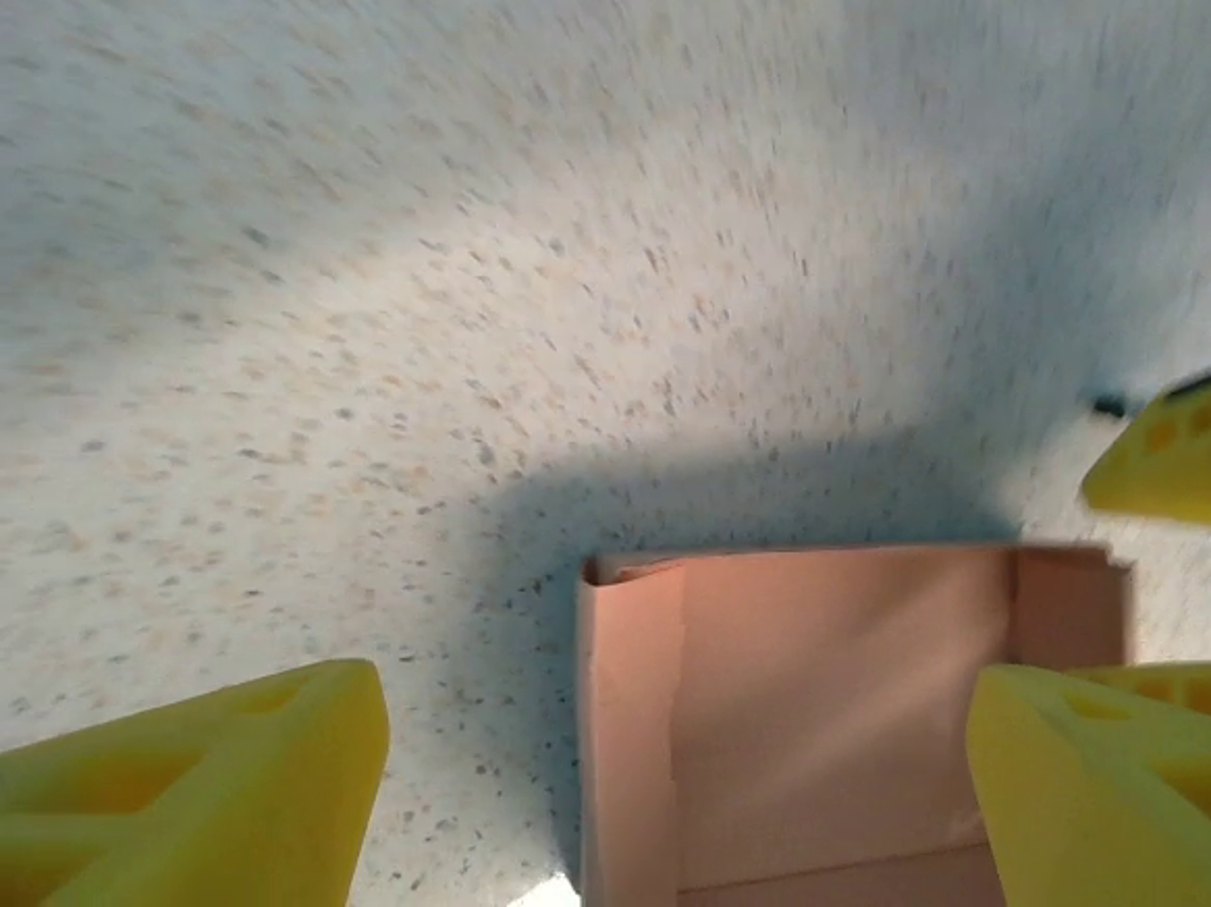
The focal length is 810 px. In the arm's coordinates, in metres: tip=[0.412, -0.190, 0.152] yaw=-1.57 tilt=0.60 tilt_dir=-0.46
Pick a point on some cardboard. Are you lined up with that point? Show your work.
Cardboard: pixel (773, 698)
Going straight down, the gripper lands at: (534, 555)
Error right in the picture ≈ 0.072 m
Error up in the picture ≈ -0.046 m
Picture right, in the arm's axes = (cos(yaw), sin(yaw)) = (cos(-1.57), sin(-1.57)) = (0.001, -1.000)
Picture up, in the arm's axes = (-sin(yaw), cos(yaw)) = (1.000, 0.001)
Move = error right × picture right + error up × picture up = 0.072 × (0.001, -1.000) + (-0.046) × (1.000, 0.001) = (-0.046, -0.072) m
New position = tip + move = (0.412, -0.190) + (-0.046, -0.072) = (0.366, -0.262) m
Length of the move = √((-0.046)² + (-0.072)²) = 0.085 m
Lined up (within 0.02 m)? 0.085 ≥ 0.02, so no
